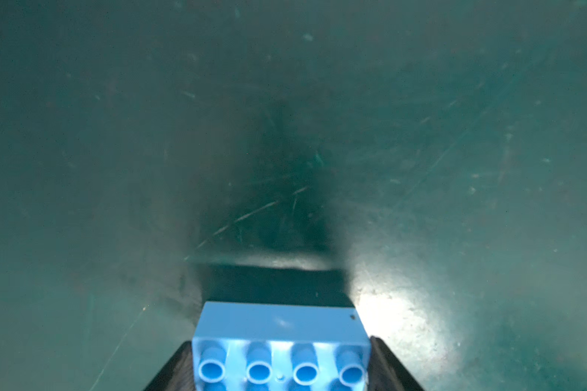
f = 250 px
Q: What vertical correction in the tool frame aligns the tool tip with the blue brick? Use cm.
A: Up by 1.0 centimetres
